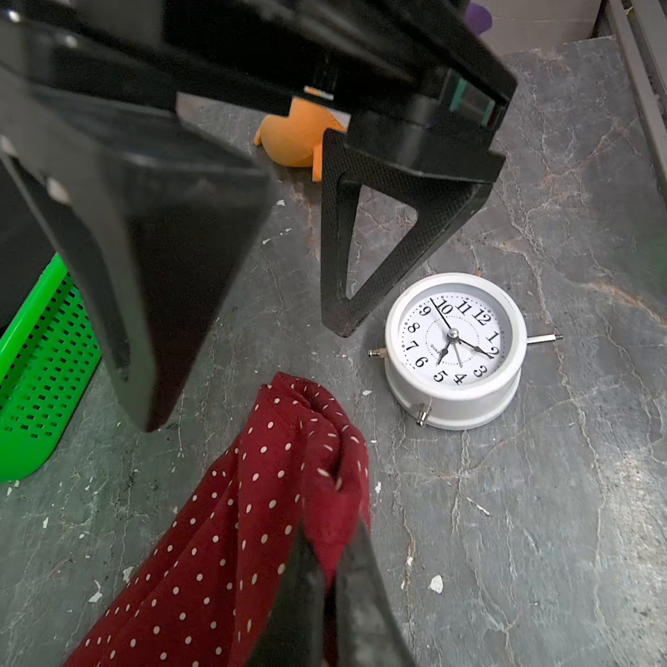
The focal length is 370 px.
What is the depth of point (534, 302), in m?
0.27
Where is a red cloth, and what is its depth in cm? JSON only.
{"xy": [189, 615], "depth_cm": 20.3}
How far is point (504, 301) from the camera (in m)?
0.23
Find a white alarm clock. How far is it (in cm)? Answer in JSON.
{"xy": [456, 323], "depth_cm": 23.7}
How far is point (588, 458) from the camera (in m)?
0.22
